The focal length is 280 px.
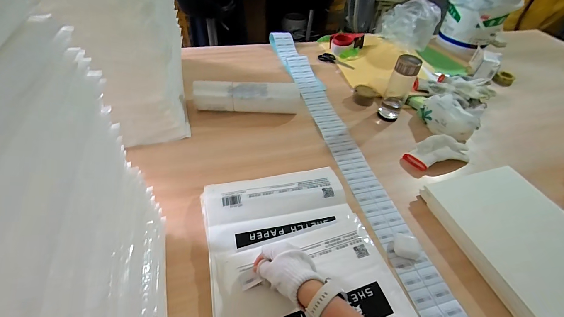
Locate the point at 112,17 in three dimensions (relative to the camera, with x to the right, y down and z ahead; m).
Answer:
(-0.330, -0.275, 0.542)

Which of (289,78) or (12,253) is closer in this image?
(12,253)

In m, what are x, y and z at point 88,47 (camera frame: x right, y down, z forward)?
(-0.378, -0.215, 0.542)

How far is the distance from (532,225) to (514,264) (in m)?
0.146

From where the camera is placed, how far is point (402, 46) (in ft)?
3.466

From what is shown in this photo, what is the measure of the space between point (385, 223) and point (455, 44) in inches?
39.60

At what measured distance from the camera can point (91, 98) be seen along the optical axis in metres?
0.260

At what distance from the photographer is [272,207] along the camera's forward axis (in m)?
0.565

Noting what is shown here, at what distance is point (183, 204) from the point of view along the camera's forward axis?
59.6cm

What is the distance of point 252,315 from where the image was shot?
0.438 meters

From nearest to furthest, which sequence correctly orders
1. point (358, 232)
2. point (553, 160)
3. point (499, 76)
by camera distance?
point (358, 232) < point (553, 160) < point (499, 76)

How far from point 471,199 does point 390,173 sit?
1.005 feet

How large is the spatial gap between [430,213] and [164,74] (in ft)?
2.228

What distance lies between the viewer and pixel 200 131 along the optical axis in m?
0.752

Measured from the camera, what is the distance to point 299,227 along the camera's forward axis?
1.823ft

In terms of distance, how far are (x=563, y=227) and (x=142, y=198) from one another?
0.850m

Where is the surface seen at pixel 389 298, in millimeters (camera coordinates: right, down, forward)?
(181, 236, 467)

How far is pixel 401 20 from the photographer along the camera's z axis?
1.073 meters

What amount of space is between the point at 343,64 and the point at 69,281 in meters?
1.055

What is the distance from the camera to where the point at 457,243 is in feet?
1.891

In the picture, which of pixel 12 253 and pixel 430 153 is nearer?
pixel 12 253

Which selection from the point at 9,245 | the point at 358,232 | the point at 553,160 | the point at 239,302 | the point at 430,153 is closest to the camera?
the point at 9,245

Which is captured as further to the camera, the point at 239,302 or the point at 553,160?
the point at 553,160
